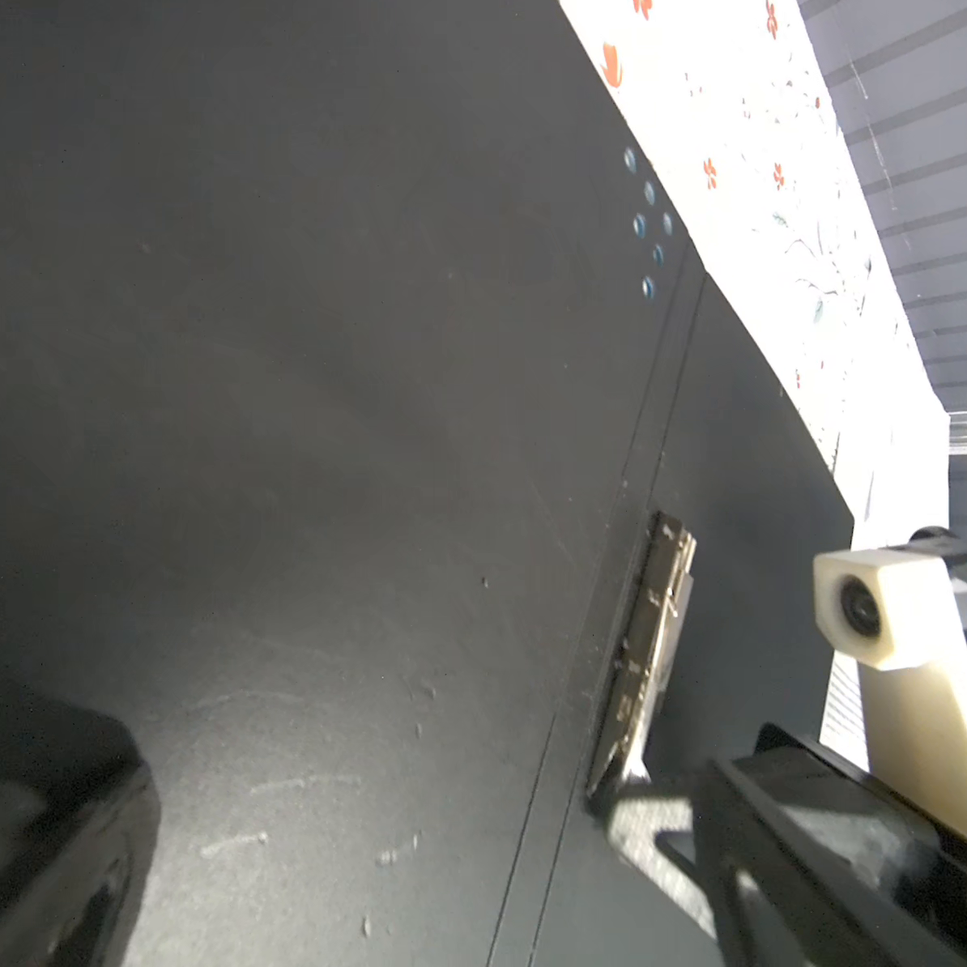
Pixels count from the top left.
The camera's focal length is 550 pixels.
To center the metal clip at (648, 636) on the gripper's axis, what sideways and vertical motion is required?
Right: 83 mm and down: 46 mm.
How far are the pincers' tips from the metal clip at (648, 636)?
129 mm.
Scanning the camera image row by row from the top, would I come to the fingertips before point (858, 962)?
Yes.
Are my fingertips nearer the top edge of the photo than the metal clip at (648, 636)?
No.
